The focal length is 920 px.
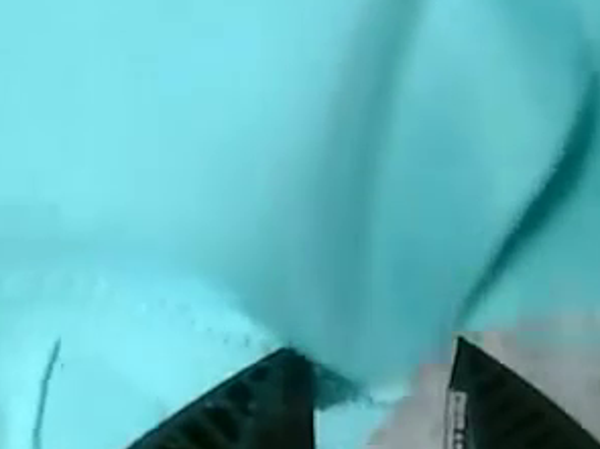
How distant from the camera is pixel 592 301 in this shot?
0.424ft

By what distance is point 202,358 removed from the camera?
14.5 cm

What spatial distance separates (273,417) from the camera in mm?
119

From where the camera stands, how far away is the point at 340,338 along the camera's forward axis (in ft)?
0.46

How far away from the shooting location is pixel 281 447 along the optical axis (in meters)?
0.12

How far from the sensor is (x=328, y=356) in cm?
14.1

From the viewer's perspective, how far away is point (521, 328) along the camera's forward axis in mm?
133

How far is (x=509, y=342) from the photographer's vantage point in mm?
135
